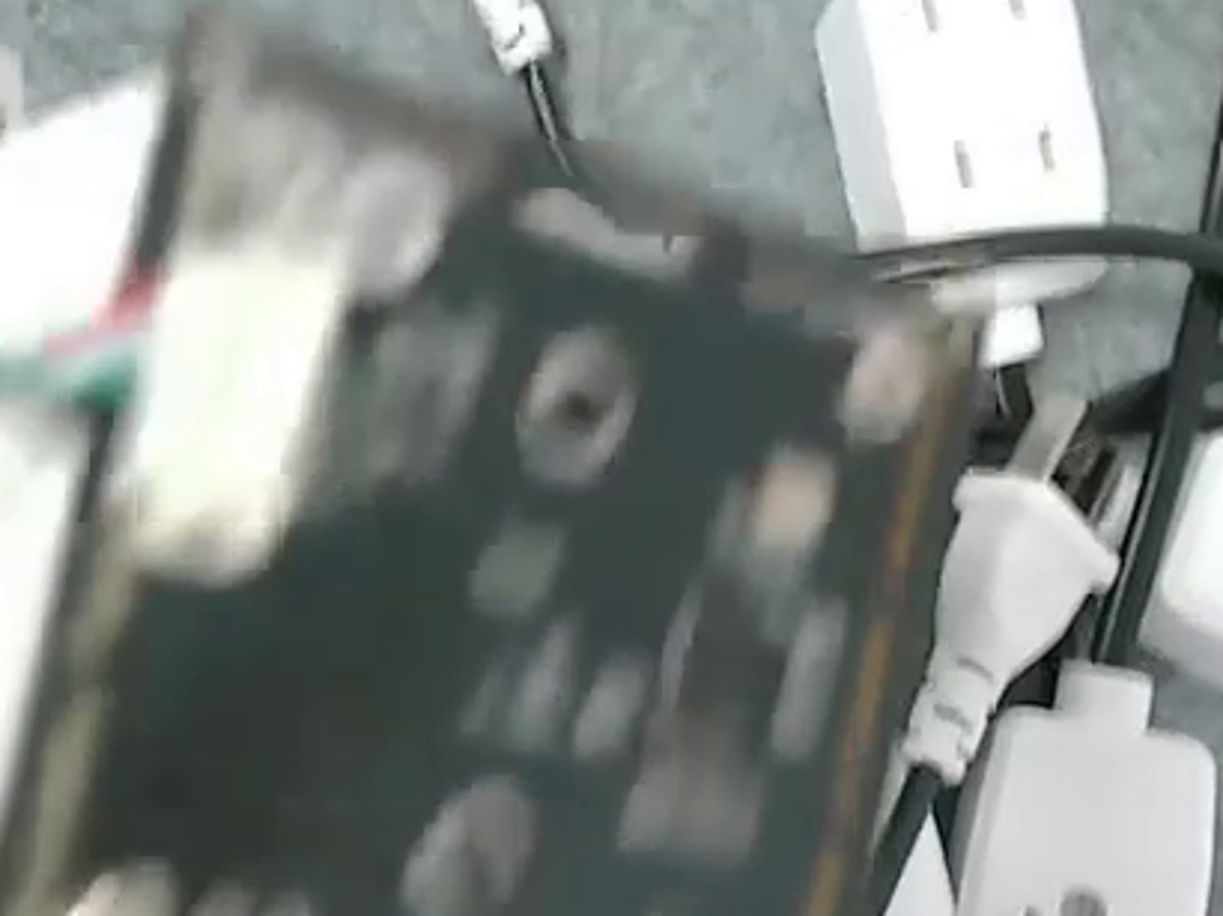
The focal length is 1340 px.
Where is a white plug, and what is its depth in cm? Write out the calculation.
Position in the image: (1084, 842)
Edges: (962, 871), (1207, 908)
Size in the image = √((1207 − 962)² + (908 − 871)²) = 248 px
True size ≈ 3.1 cm
Depth = focal length × true size ÷ size in the image = 1340 × 3.1 ÷ 248 = 16.8 cm
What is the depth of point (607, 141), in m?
0.200
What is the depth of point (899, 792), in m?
0.179
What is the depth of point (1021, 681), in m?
0.191
